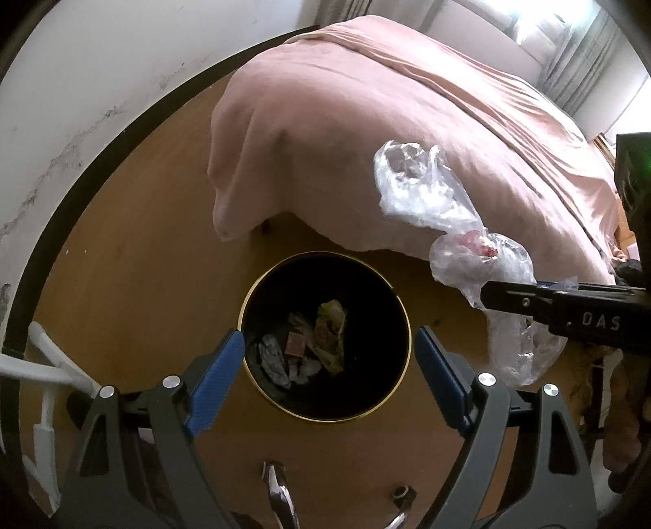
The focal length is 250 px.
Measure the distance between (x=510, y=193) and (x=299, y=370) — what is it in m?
0.500

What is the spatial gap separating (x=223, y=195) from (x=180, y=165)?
0.518 m

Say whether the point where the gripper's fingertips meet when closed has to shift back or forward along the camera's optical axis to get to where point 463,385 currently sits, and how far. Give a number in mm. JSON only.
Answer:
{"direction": "back", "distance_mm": 60}

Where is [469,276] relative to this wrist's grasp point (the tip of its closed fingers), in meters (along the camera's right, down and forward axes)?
(0.093, -0.027, 0.014)

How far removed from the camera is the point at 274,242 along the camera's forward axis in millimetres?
627

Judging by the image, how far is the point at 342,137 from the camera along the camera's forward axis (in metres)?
0.242

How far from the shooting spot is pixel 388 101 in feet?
0.843

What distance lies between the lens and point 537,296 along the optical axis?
0.099m

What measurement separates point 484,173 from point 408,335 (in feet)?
0.822

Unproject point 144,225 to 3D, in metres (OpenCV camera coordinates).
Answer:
(-0.494, -0.106, 0.542)

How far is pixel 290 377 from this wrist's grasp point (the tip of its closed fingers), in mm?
406

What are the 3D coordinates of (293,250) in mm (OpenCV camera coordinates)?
(-84, -37, 630)

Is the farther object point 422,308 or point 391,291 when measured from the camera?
point 422,308

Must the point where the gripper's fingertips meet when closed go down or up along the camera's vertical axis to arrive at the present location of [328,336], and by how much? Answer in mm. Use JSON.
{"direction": "down", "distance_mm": 106}

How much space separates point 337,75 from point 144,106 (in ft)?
2.624

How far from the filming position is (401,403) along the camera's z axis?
52.9 centimetres

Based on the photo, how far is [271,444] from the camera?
0.419 metres

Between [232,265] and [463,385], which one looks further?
[232,265]

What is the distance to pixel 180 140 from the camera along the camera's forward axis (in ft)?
2.282

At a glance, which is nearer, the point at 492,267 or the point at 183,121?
the point at 492,267

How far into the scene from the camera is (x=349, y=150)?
25.2 centimetres

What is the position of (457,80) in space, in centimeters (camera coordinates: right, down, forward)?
(47.5, -67.0, 63.1)

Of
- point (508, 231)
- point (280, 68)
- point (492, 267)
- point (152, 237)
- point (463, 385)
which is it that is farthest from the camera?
point (152, 237)

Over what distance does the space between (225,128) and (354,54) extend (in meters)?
0.366

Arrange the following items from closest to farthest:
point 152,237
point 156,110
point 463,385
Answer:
point 463,385 → point 152,237 → point 156,110

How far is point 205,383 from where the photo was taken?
74mm

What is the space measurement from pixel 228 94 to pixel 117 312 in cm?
53.4
